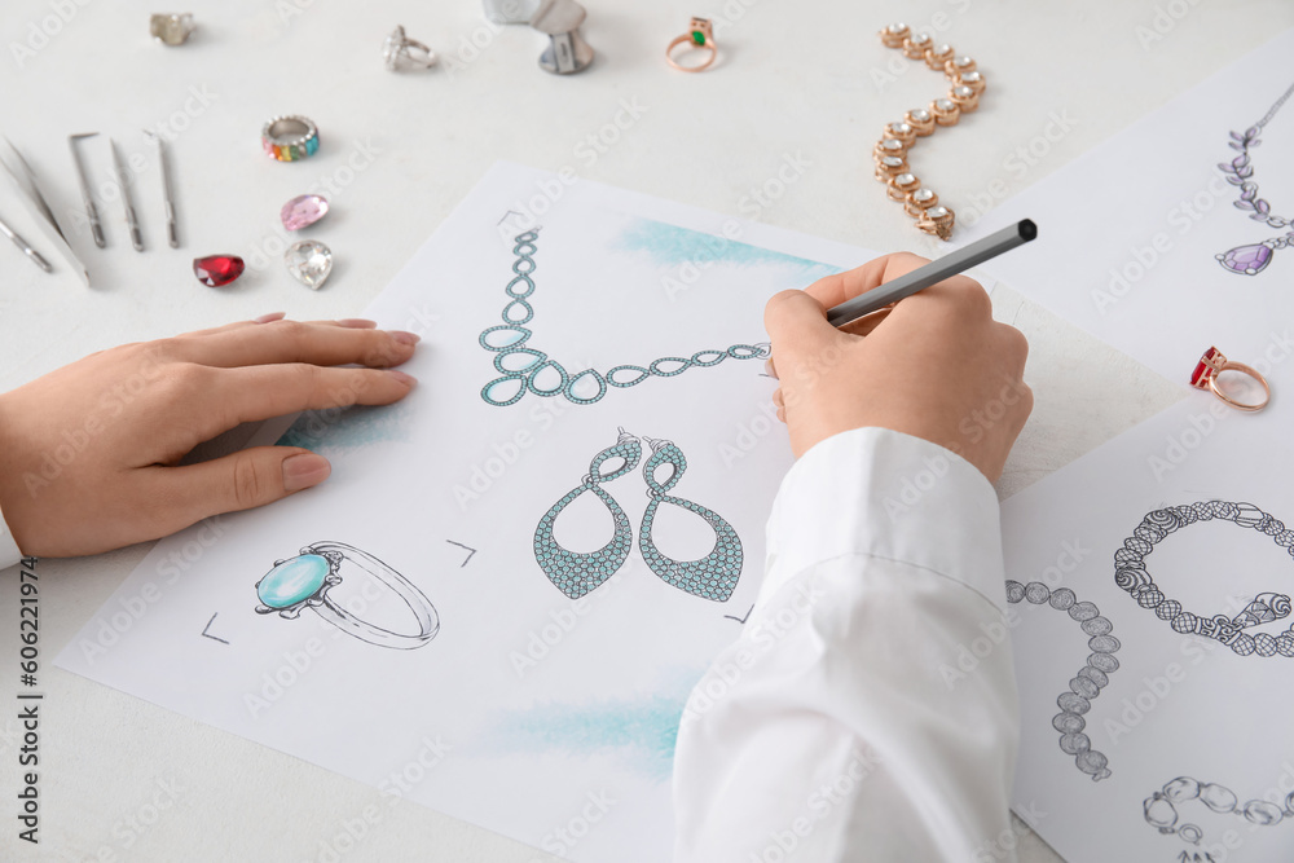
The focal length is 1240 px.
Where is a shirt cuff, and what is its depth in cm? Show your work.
Pixel: (887, 511)
Edge pixels: (775, 501), (998, 522)
Size in the image = sqrt((998 - 775)^2 + (522 - 501)^2) = 224 px
Real size ≈ 8.8 cm
Distance = focal length * real size / size in the image = 1240 * 8.8 / 224 = 48.7 cm
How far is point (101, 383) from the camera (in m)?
0.547
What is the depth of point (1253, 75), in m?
0.718
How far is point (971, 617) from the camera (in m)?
0.469
